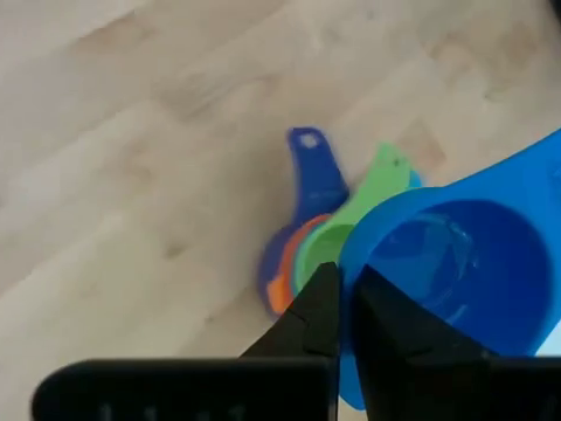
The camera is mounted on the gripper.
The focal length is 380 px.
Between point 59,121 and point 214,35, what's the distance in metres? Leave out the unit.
0.116
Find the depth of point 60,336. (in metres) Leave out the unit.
0.219
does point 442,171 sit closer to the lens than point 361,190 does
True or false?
false
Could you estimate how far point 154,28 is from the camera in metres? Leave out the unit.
0.252
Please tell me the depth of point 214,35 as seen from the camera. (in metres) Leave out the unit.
0.268
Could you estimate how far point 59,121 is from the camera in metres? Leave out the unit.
0.227
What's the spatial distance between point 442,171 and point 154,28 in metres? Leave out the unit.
0.264
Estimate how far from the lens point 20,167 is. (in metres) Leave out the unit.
0.218
